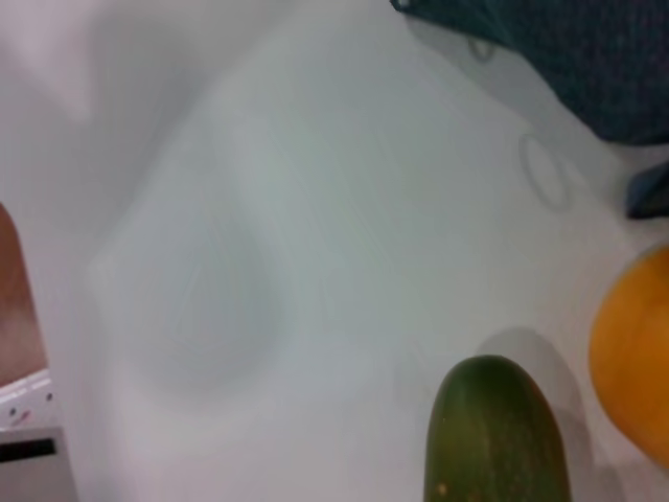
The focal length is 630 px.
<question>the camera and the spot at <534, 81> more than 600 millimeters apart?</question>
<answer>nope</answer>
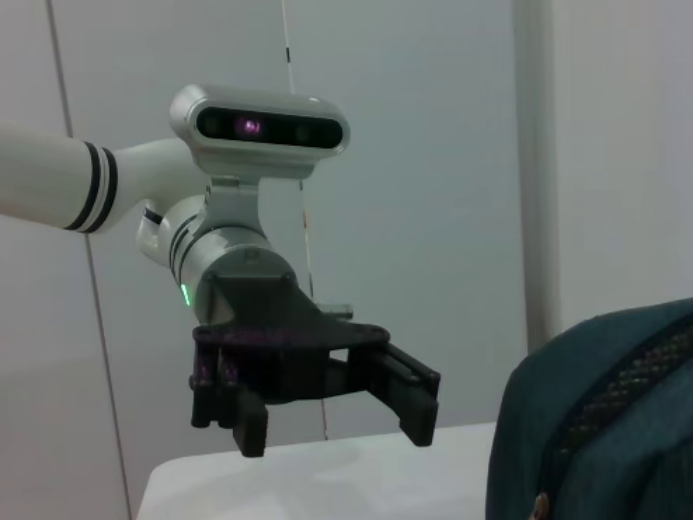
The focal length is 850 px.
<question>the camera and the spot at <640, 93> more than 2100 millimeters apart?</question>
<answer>nope</answer>
